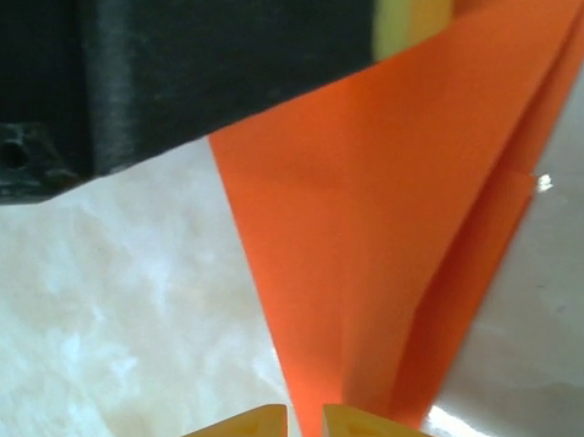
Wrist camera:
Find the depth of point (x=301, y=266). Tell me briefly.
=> Roughly 12.0 cm from the viewpoint.
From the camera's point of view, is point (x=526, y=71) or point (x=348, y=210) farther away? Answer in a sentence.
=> That's point (x=348, y=210).
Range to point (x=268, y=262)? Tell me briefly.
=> Around 12.6 cm.
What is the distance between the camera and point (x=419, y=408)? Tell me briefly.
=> Approximately 10.5 cm.
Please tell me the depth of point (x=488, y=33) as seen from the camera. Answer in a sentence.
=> It's roughly 9.2 cm from the lens.
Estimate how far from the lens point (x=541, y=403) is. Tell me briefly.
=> Roughly 9.2 cm.
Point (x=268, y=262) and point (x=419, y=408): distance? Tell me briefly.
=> Roughly 5.1 cm.
